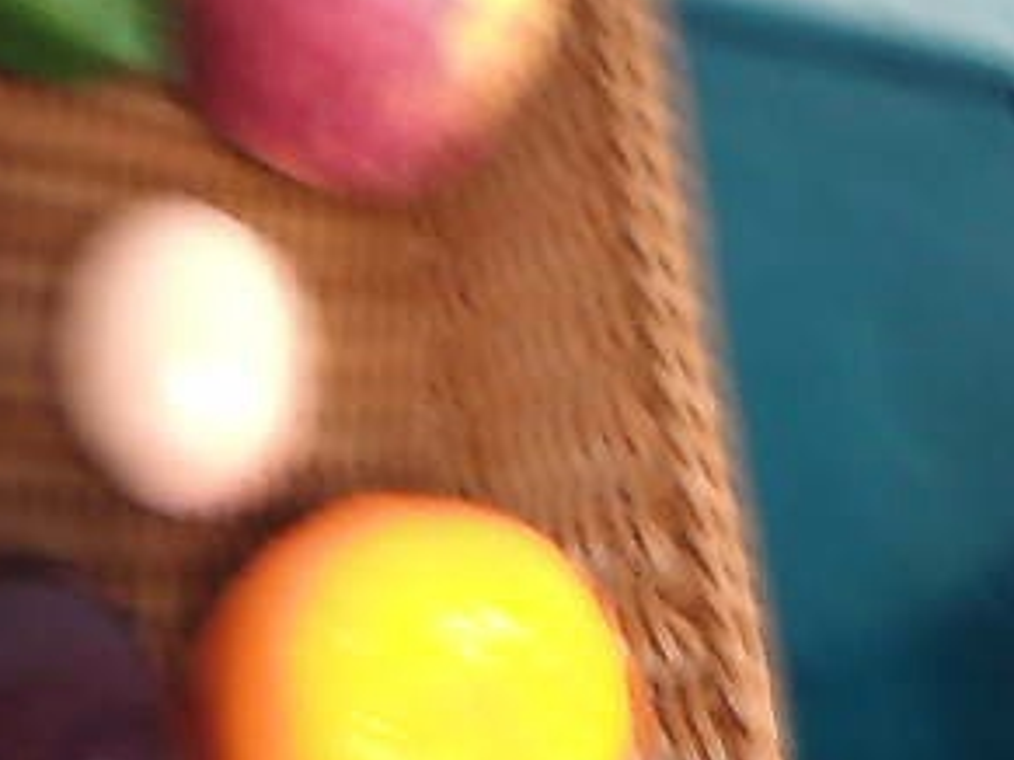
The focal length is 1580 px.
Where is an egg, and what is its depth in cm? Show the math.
Position in the image: (189, 336)
Endpoints: (184, 200), (184, 514)
Apparent size = 514 − 200 = 314 px
Real size ≈ 6.0 cm
Depth = focal length × real size ÷ apparent size = 1580 × 6.0 ÷ 314 = 30.2 cm
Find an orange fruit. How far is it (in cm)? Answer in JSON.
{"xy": [412, 667], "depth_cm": 25.9}
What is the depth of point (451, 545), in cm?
27.2
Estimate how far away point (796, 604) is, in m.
0.39
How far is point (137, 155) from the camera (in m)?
0.34
